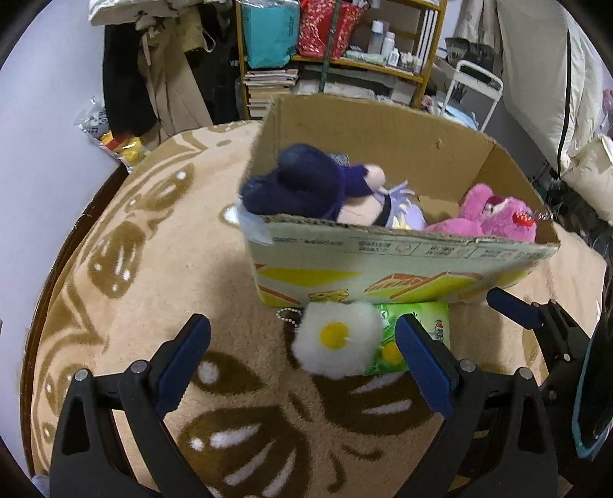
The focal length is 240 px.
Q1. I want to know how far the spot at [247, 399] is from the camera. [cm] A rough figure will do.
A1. That's 15 cm.

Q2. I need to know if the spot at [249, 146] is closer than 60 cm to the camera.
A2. yes

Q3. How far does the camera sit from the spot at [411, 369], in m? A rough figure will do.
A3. About 0.09 m from the camera.

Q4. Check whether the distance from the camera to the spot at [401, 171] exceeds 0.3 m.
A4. no

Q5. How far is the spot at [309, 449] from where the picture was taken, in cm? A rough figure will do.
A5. That's 13 cm.

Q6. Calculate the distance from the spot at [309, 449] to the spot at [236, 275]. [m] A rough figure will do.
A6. Roughly 0.16 m.

